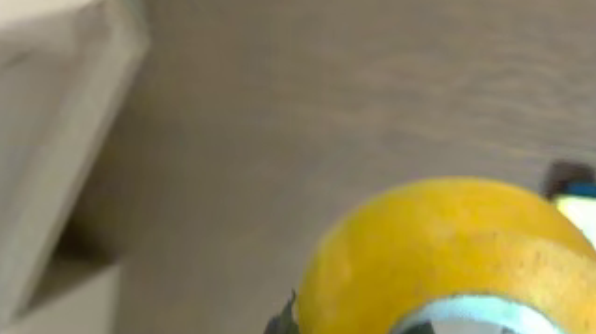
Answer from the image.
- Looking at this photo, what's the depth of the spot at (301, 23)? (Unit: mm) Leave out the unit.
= 300
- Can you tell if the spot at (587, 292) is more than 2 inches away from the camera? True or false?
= True
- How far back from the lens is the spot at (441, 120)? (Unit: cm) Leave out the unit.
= 29.6
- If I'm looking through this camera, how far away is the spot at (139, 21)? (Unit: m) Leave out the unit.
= 0.309
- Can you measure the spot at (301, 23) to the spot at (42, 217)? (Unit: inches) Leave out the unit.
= 5.8
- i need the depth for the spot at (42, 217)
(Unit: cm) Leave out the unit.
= 26.0
